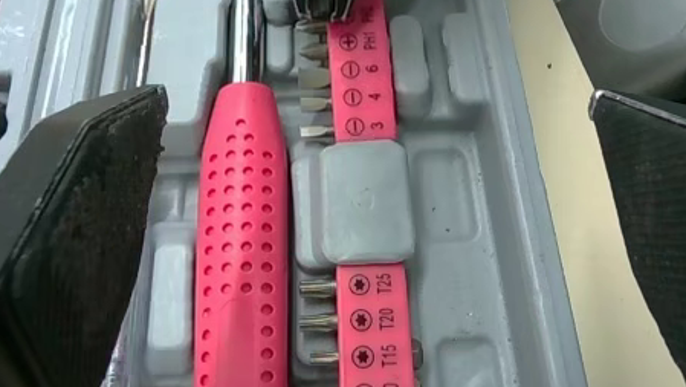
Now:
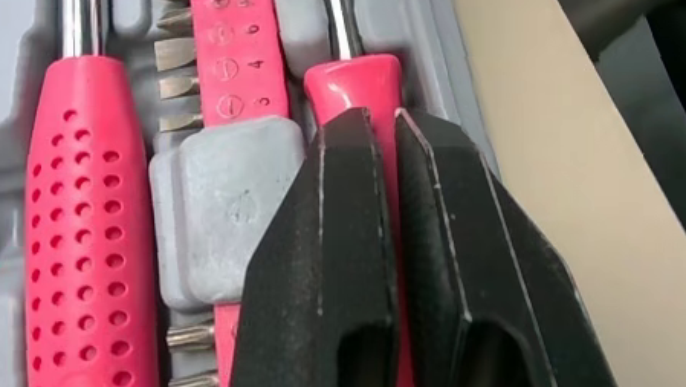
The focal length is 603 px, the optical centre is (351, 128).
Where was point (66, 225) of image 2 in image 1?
[235, 198]
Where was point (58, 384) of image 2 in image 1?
[223, 306]
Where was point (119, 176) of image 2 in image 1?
[272, 170]
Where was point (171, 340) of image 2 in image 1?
[304, 287]
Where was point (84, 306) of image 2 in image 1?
[245, 255]
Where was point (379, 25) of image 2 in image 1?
[466, 85]
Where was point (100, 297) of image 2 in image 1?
[255, 251]
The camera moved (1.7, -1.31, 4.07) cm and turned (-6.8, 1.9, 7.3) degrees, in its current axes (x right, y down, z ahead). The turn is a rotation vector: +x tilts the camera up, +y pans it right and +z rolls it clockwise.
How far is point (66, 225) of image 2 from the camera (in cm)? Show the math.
Match in image 1: (235, 198)
Lens distortion: small
With the camera's turn undone = (235, 198) rotated by (6.8, -1.9, -7.3) degrees = (220, 142)
Disparity in x = 220 - 66 = 154 px
Pixels from centre = 220 - 351 = -131 px
Depth = (focal length * move right - pixels from centre * move ahead) / disparity = (603 * 1.7 - (-131) * 4.07) / 154 = (1025.1 - (-533.17)) / 154 = 1558.27 / 154 = 10.1 cm
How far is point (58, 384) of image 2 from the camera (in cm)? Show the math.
Match in image 1: (223, 306)
Lens distortion: small
With the camera's turn undone = (223, 306) rotated by (6.8, -1.9, -7.3) degrees = (225, 247)
Disparity in x = 225 - 58 = 167 px
Pixels from centre = 225 - 351 = -126 px
Depth = (focal length * move right - pixels from centre * move ahead) / disparity = (603 * 1.7 - (-126) * 4.07) / 167 = (1025.1 - (-512.82)) / 167 = 1537.92 / 167 = 9.2 cm
